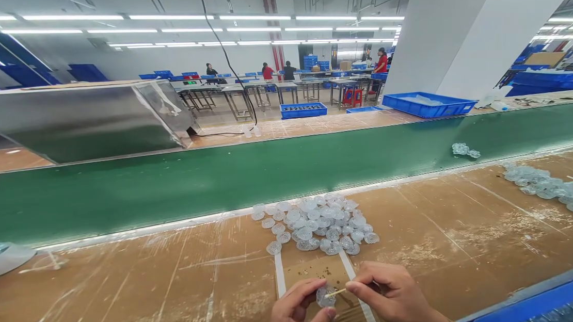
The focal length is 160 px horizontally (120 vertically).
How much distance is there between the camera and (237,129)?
1.266 m

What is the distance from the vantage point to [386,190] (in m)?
0.516

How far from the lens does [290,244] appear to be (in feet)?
1.311

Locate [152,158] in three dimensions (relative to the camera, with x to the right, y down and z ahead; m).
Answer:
(-0.677, -0.013, 0.955)

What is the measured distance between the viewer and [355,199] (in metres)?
0.491

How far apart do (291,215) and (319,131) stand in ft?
2.619

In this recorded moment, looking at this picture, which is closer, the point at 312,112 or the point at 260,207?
the point at 260,207

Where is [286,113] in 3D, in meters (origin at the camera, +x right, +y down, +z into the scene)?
(0.013, -0.793, 2.146)

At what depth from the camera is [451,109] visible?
1.073 m

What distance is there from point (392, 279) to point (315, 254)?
8.84 inches

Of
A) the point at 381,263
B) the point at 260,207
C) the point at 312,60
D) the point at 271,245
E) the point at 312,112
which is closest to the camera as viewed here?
the point at 381,263

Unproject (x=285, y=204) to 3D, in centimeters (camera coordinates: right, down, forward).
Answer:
(-0.1, 17.5, 48.9)

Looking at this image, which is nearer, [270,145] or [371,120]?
[270,145]

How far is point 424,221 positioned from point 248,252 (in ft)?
1.627

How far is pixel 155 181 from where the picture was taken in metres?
0.852

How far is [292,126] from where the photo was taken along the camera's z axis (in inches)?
46.26

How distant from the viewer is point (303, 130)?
1110 millimetres

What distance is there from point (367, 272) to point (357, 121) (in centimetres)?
119.3

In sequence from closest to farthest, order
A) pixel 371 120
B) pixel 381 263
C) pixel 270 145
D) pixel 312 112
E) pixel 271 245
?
pixel 381 263
pixel 271 245
pixel 270 145
pixel 371 120
pixel 312 112

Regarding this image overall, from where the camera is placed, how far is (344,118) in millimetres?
1248

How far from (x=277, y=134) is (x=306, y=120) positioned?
33.7 centimetres

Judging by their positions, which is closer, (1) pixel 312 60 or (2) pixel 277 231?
(2) pixel 277 231

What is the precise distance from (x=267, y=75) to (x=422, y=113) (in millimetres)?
6282
